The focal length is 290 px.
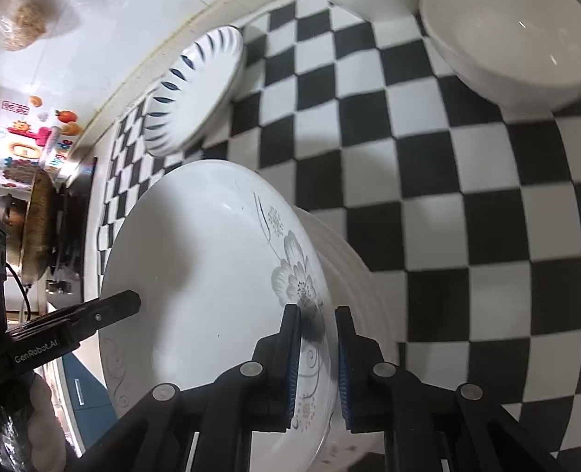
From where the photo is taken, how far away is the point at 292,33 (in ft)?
0.800

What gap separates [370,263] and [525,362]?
0.120m

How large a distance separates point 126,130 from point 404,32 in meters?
0.486

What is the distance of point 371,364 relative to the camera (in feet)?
0.260

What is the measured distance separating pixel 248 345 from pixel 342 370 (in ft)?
0.256

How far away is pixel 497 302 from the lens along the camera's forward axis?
128 mm

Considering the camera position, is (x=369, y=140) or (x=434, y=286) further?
(x=369, y=140)

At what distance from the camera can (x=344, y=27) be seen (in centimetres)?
21.0

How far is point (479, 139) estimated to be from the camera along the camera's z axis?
0.471 ft

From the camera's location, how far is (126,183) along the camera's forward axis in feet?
1.301

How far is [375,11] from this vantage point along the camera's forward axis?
17.6cm

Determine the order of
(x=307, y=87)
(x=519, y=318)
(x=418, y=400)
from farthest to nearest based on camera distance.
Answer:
(x=307, y=87), (x=519, y=318), (x=418, y=400)

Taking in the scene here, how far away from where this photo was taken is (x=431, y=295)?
15.1cm

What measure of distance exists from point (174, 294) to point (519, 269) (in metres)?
0.226

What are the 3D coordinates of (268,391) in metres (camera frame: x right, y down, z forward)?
(-0.007, 0.045, 0.073)

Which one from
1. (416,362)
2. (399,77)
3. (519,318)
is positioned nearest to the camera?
(519,318)

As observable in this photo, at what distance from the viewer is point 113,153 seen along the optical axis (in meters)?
0.470

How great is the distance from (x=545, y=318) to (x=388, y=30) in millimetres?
245

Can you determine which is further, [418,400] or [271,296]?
[271,296]

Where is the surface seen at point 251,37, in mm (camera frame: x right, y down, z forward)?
(-52, -237, 280)

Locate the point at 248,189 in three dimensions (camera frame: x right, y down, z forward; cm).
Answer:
(-2.1, -2.3, 14.0)

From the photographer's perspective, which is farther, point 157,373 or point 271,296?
point 157,373
